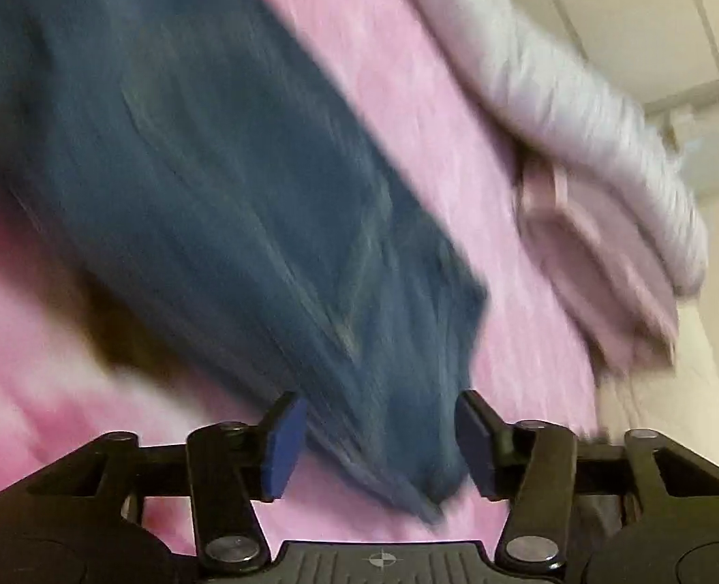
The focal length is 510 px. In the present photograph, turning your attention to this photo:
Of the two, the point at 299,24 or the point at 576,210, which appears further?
the point at 576,210

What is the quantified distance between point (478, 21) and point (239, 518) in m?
0.822

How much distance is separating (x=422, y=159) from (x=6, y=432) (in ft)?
1.560

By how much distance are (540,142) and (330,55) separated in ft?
1.733

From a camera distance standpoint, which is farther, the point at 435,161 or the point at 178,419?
the point at 435,161

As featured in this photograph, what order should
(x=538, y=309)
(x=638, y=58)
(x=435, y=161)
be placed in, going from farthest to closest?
1. (x=638, y=58)
2. (x=538, y=309)
3. (x=435, y=161)

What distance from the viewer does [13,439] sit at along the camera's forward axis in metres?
0.119

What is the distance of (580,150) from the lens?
0.792 metres

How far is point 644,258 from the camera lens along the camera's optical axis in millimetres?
851

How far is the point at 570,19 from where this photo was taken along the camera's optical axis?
1.752 m

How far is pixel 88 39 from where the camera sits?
0.146 metres

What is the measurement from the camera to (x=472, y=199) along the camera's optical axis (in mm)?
633

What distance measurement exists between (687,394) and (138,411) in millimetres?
1021

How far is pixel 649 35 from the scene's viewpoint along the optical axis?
1.664m

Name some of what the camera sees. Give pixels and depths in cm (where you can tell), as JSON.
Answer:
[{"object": "grey-white sheet", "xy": [574, 80], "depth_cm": 79.2}, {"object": "jeans", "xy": [144, 95]}, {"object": "pink blanket", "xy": [370, 12], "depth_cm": 53.6}]

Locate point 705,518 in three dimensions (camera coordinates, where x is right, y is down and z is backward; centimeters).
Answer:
(4.9, 3.3, -5.5)

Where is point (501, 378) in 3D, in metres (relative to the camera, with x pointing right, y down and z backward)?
(0.149, 0.091, -0.519)

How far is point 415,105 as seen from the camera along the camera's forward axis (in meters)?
0.561
